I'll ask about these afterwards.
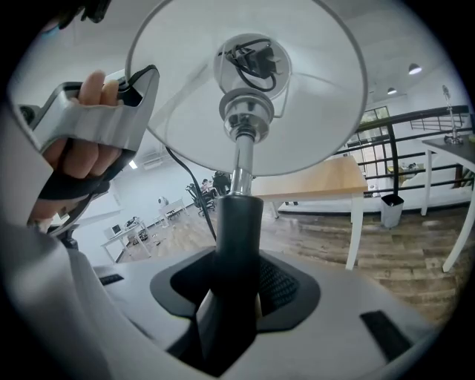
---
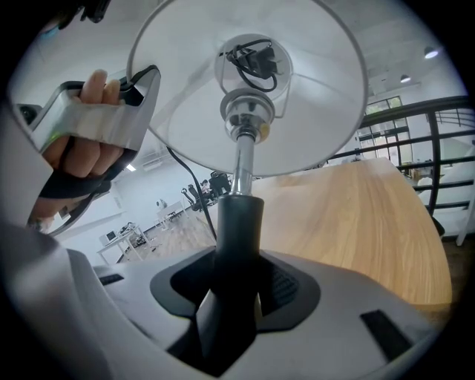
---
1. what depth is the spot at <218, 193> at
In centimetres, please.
311.4 centimetres
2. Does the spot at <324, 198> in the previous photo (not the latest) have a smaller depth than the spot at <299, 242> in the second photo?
No
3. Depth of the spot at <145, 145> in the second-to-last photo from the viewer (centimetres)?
405.0 centimetres
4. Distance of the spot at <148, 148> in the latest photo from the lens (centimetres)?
429.0 centimetres
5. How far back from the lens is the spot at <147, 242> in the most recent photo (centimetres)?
260.5 centimetres
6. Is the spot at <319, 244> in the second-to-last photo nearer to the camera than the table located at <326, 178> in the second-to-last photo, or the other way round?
The table located at <326, 178> in the second-to-last photo
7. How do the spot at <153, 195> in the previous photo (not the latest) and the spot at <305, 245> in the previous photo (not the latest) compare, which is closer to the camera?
The spot at <305, 245> in the previous photo (not the latest)
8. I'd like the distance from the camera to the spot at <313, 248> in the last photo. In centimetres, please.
22.7 centimetres
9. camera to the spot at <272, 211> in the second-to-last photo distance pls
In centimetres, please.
193.9 centimetres
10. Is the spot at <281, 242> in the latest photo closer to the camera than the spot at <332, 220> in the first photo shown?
Yes
